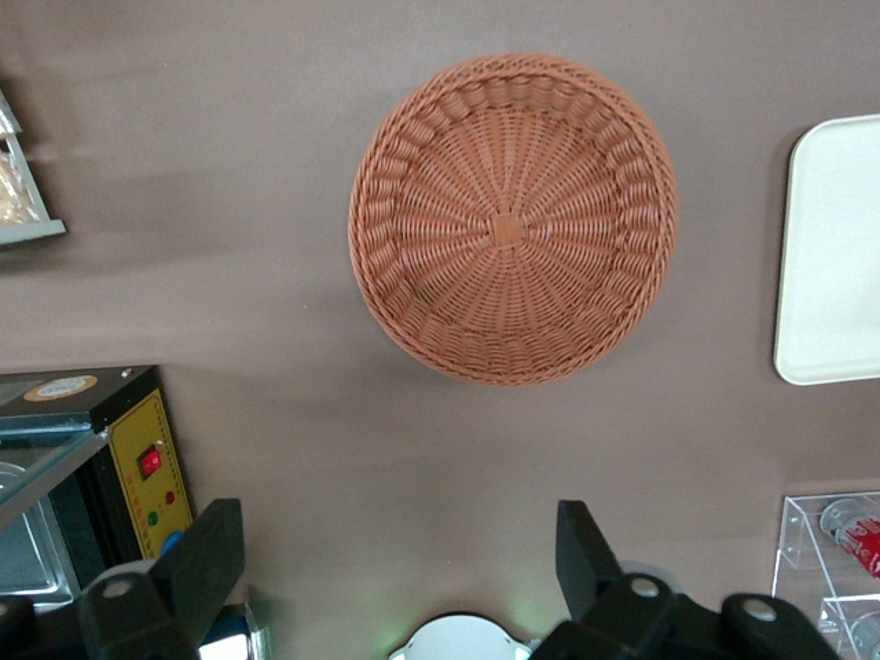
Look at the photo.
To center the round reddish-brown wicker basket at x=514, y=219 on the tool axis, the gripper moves 8.2 cm to the right and 10.5 cm up.
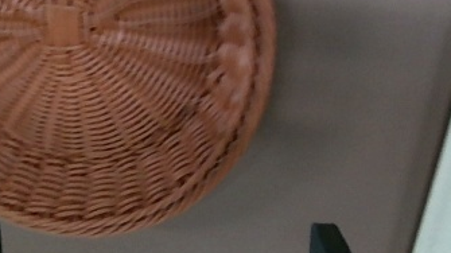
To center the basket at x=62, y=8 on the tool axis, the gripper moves 8.3 cm to the left and 5.5 cm up.
